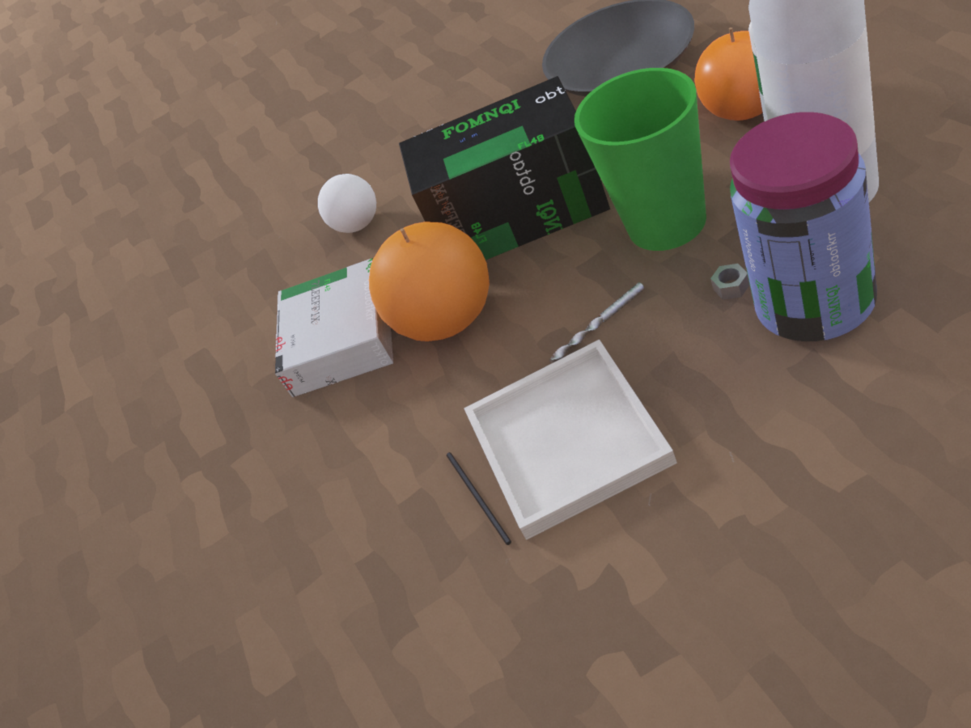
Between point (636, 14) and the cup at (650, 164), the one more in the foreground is the cup at (650, 164).
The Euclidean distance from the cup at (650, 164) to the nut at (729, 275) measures 0.085 metres.
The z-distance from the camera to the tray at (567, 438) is 0.590 metres.
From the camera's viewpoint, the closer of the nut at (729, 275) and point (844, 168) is point (844, 168).
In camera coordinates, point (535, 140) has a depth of 0.669 metres.
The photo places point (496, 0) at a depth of 0.975 metres.
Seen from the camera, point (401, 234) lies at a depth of 0.657 metres.
